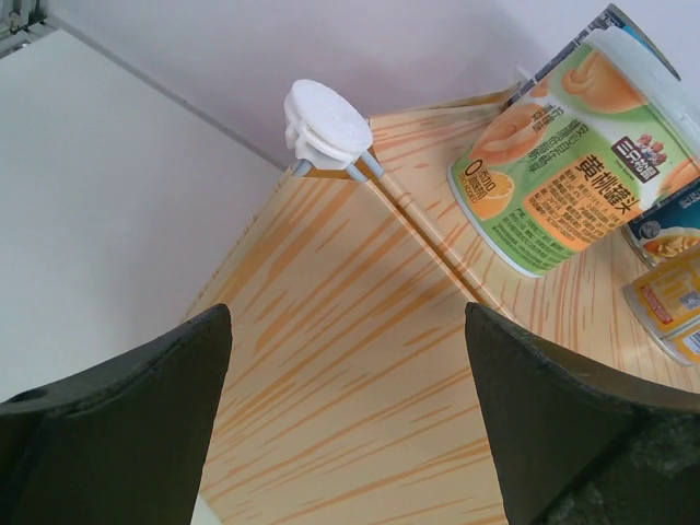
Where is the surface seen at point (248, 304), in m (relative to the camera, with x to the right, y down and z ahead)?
(-0.054, 0.021, 0.221)

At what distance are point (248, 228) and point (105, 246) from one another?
0.945 feet

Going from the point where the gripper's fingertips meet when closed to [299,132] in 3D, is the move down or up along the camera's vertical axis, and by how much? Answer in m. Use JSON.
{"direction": "up", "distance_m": 0.064}

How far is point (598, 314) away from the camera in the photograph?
0.763 feet

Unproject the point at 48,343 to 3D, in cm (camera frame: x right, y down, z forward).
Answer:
(-24.6, 6.5, 34.0)

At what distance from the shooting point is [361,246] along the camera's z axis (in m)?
0.172

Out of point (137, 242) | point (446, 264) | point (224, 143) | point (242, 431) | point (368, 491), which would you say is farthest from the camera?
point (224, 143)

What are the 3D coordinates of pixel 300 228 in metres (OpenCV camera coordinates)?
(-0.023, -0.015, 0.184)

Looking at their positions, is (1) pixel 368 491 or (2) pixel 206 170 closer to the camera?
(1) pixel 368 491

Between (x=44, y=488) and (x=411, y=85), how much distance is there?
580 millimetres

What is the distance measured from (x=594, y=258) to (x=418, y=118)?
164 millimetres

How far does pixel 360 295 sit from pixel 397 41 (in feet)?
1.481

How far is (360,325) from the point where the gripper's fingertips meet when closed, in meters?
0.040

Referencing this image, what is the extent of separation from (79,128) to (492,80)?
1.631 ft

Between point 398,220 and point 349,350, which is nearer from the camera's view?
point 398,220

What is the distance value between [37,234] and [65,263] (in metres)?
0.035

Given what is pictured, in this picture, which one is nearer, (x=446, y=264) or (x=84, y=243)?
(x=446, y=264)

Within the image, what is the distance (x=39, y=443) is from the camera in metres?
0.059

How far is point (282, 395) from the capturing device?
0.235 meters

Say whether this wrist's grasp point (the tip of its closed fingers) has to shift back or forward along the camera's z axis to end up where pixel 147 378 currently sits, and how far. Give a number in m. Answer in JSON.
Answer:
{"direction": "back", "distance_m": 0.061}

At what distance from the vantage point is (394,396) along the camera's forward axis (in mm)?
193

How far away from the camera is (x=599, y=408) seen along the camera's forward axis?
0.069m

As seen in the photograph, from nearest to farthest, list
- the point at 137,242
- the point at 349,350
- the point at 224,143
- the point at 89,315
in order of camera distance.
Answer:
the point at 349,350
the point at 89,315
the point at 137,242
the point at 224,143

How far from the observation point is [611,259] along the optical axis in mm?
320

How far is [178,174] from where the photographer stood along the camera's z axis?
51.9 centimetres

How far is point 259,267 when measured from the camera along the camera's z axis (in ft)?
0.678

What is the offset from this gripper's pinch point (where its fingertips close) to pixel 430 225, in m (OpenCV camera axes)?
(0.030, -0.032, 0.007)
